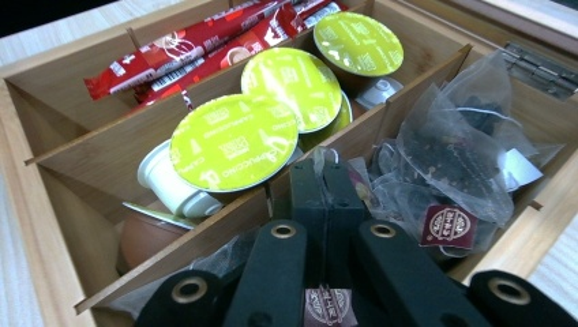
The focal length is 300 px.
What's the actual width across the lid seen at (233,141)? Tell me briefly. Just about 5.1 cm.
What's the distance from my viewpoint to the tag seen at (450,224)? Answer in a sentence. The tag seen at (450,224) sits about 11.8 cm away.
